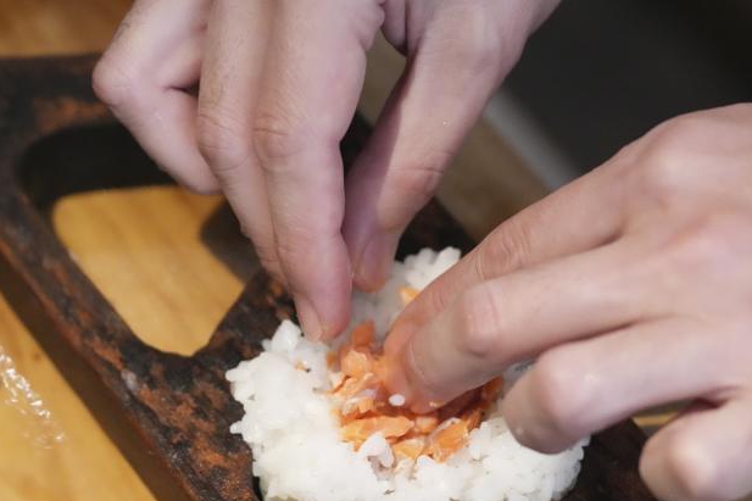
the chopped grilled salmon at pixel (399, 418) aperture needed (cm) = 4
